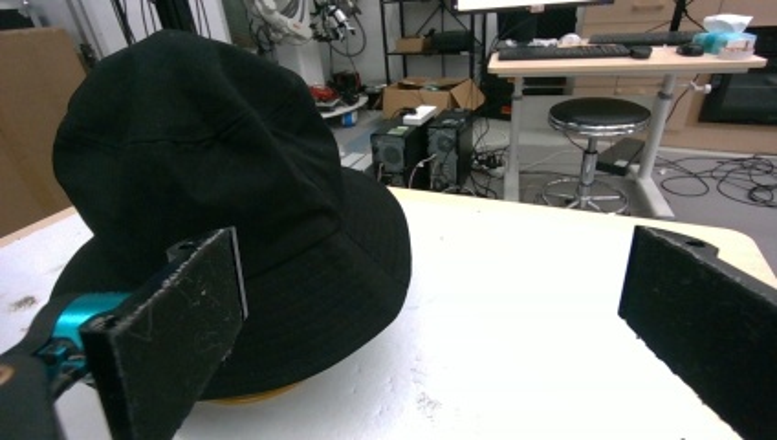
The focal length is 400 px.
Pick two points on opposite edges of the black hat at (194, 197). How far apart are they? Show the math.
Actual size ≈ 22.1 cm
Edge pixels: (69, 111), (382, 328)
Apparent size = sqrt((382 - 69)^2 + (328 - 111)^2) = 381 px
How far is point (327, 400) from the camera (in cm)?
30.1
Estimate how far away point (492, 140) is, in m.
2.488
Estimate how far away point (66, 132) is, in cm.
22.7
